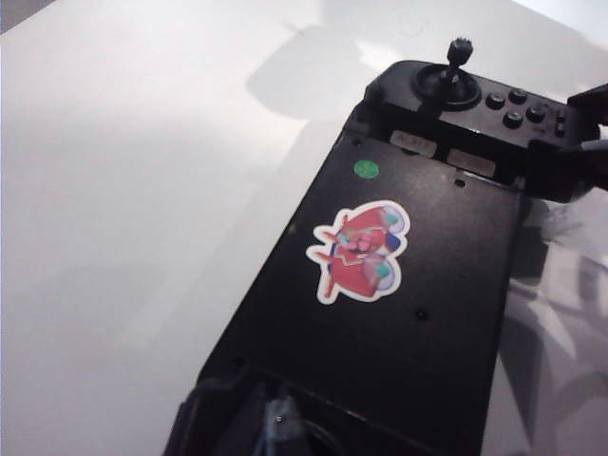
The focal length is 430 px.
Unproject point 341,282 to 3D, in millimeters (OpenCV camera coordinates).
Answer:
(10, 17, 141)

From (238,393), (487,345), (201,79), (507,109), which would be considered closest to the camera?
(238,393)

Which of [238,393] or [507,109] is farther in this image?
[507,109]

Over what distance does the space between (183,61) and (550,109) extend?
0.583 feet

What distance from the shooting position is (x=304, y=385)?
0.392 feet

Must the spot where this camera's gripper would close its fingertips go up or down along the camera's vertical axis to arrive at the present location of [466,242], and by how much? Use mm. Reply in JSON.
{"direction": "up", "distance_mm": 33}

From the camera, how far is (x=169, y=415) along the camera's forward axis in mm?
137

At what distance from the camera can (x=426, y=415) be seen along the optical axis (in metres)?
0.119

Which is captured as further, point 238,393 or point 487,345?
point 487,345

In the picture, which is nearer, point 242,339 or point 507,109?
point 242,339

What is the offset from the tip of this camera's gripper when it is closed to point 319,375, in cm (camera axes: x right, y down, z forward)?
(1.1, 0.3, 2.7)

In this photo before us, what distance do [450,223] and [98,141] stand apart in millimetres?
150

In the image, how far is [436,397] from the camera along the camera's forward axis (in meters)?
0.123

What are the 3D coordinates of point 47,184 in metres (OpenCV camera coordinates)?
(-0.104, -0.017, 0.170)

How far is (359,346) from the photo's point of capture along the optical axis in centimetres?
12.9

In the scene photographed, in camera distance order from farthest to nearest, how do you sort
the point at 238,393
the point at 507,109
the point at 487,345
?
the point at 507,109, the point at 487,345, the point at 238,393

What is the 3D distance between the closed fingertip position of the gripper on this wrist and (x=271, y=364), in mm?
27

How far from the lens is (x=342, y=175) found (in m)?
0.170

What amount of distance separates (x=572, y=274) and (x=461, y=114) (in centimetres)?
9.3

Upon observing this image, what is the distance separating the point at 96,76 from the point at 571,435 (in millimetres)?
253

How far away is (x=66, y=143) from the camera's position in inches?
7.16

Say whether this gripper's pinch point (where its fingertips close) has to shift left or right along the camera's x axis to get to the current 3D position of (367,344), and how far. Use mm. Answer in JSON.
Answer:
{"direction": "right", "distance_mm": 26}

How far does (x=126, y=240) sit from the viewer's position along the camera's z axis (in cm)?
16.5

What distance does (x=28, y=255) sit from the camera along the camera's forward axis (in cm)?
15.4

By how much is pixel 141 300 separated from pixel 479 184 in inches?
5.40

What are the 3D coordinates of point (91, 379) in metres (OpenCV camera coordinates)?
(-0.070, 0.048, 0.138)
